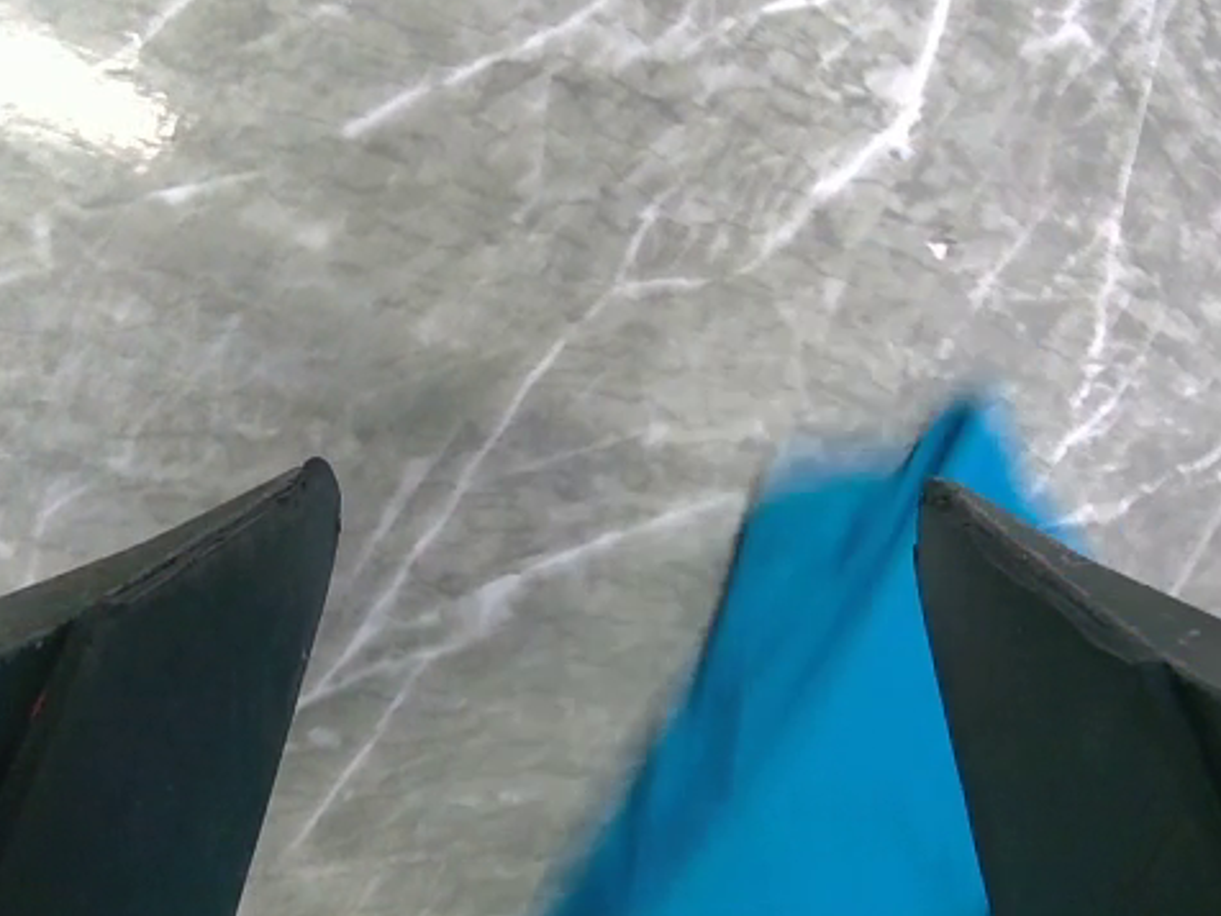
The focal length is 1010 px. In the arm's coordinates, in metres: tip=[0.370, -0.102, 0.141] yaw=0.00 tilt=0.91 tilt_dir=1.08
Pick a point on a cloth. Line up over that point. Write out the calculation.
Cloth: pixel (783, 845)
Where the gripper would land: (391, 395)
Error right in the picture ~ 0.128 m
Error up in the picture ~ -0.162 m
Picture right, in the arm's axes = (cos(yaw), sin(yaw)) = (cos(0.00), sin(0.00)) = (1.000, 0.000)
Picture up, in the arm's axes = (-sin(yaw), cos(yaw)) = (0.000, 1.000)
Move = error right * picture right + error up * picture up = 0.128 * (1.000, 0.000) + (-0.162) * (0.000, 1.000) = (0.128, -0.162) m
New position = tip + move = (0.370, -0.102) + (0.128, -0.162) = (0.498, -0.264) m
Length of the move = sqrt(0.128**2 + (-0.162)**2) = 0.206 m
Lined up to begin with (within 0.02 m)? 0.206 >= 0.02, so no
